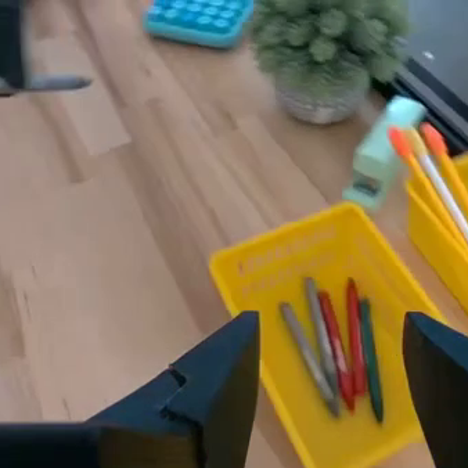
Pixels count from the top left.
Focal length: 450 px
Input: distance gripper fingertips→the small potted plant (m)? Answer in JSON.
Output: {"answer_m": 0.302}
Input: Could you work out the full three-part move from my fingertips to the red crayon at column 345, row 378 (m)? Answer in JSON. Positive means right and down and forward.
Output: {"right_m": 0.021, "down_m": 0.126, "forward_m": 0.154}
